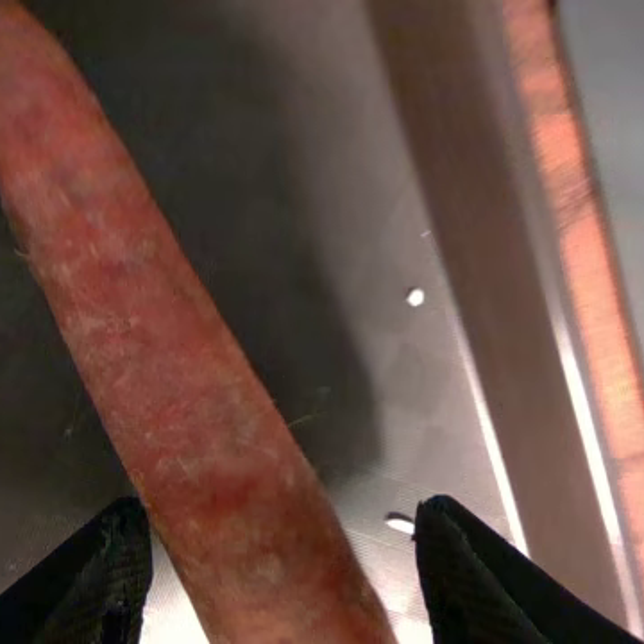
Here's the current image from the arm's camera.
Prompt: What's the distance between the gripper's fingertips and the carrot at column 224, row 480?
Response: 0.9 inches

